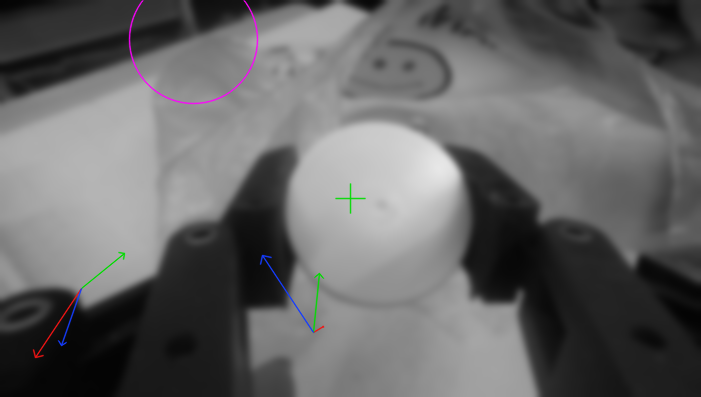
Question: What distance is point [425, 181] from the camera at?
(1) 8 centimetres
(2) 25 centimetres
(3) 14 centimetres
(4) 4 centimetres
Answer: (1) 8 centimetres

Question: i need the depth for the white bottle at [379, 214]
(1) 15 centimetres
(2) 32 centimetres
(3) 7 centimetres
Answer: (3) 7 centimetres

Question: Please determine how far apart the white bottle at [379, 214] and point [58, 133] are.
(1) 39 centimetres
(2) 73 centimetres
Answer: (1) 39 centimetres

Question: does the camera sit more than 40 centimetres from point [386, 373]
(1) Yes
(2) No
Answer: (2) No

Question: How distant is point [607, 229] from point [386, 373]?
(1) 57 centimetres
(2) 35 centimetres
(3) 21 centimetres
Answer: (3) 21 centimetres

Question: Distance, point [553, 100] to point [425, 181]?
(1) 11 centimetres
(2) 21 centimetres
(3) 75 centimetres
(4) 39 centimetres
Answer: (4) 39 centimetres

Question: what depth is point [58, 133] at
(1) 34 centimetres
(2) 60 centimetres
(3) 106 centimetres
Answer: (1) 34 centimetres

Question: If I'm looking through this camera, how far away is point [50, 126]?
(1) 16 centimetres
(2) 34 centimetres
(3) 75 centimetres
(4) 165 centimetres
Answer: (2) 34 centimetres

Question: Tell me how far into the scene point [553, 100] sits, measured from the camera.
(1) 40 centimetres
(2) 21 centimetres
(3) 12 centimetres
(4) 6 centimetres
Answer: (1) 40 centimetres

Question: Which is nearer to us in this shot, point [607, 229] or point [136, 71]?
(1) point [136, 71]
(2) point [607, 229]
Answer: (2) point [607, 229]

